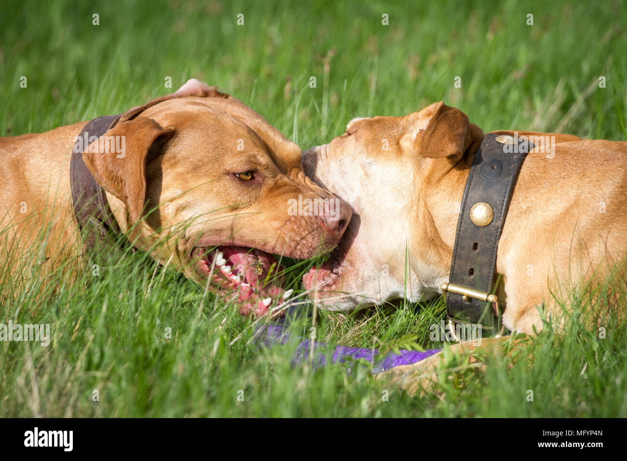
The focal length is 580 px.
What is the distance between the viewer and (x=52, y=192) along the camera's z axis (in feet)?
10.6

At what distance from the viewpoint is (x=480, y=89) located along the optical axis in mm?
5852

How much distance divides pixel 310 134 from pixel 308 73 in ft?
4.42

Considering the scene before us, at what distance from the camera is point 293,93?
5.58 meters

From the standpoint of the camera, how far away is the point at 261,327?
285cm

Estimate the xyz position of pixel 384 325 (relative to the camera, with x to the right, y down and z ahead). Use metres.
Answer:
(0.41, 0.55, 3.34)

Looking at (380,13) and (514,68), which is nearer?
(514,68)

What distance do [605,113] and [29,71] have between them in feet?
20.3

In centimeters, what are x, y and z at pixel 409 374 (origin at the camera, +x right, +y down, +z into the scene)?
(43, 64, 257)

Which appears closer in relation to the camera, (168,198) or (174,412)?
(174,412)

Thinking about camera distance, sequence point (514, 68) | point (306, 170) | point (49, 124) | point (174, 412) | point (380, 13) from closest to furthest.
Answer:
point (174, 412) < point (306, 170) < point (49, 124) < point (514, 68) < point (380, 13)

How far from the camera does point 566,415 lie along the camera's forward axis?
2.34 m

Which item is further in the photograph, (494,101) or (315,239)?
(494,101)

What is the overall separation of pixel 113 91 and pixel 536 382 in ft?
14.0

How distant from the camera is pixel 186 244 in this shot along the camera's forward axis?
3.17 meters

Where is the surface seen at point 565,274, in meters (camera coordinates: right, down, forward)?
(1.21, 0.21, 2.76)

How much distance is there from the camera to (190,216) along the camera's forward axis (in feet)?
10.2

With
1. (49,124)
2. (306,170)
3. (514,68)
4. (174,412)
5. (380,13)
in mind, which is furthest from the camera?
(380,13)

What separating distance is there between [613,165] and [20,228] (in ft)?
10.3

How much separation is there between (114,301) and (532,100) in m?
4.72

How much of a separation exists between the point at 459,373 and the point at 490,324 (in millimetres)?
593

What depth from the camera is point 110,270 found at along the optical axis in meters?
2.87

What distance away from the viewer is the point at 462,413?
2.33m
